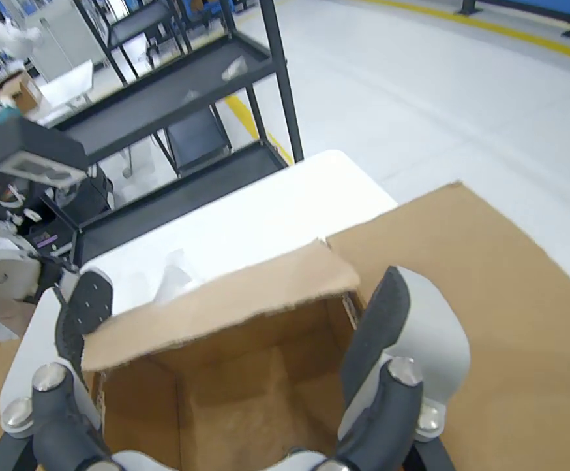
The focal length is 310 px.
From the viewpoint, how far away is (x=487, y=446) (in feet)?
0.539

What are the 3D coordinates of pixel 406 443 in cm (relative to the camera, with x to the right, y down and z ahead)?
(2.4, 4.2, 6.4)

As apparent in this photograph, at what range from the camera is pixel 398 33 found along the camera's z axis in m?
2.087

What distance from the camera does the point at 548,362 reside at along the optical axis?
179 mm

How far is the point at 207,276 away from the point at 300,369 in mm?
215

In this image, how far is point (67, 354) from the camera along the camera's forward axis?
0.076m

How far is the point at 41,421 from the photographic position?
0.058m

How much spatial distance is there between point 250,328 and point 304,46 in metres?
2.457

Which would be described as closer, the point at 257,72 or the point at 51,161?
the point at 51,161

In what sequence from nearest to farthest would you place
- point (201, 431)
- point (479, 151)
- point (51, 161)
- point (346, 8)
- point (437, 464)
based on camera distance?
point (437, 464) < point (51, 161) < point (201, 431) < point (479, 151) < point (346, 8)

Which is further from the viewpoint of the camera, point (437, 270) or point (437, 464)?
point (437, 270)

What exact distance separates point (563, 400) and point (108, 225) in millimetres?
1077

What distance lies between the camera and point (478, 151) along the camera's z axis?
129.2 centimetres

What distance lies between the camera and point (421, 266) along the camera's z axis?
23.9 centimetres

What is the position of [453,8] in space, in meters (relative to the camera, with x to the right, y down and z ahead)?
(1.062, -1.418, 2.149)

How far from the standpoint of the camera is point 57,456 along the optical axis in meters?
0.053

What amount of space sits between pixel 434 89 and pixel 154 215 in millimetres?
1437

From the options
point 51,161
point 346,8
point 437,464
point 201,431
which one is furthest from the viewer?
point 346,8

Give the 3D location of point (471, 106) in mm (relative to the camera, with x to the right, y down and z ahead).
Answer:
(787, -537, 1473)

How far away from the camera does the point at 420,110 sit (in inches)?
60.29

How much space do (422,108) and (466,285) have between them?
1526 millimetres

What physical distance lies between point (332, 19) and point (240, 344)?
2.816 meters

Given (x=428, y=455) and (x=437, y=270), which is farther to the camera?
(x=437, y=270)
